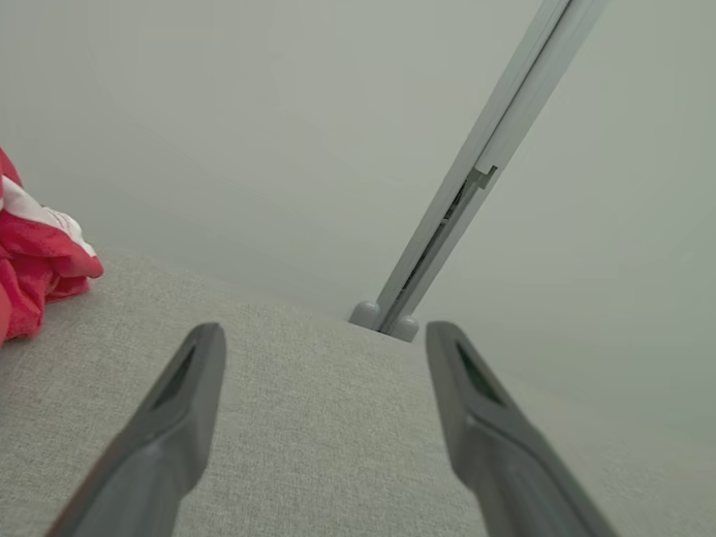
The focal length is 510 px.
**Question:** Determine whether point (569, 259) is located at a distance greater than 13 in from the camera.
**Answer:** yes

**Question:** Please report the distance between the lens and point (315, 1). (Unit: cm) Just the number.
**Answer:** 60.9

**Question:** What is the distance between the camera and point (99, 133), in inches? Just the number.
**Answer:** 25.2

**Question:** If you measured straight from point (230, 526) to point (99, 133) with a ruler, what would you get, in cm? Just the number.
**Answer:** 58.6

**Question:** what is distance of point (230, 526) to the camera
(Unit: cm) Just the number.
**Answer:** 21.0

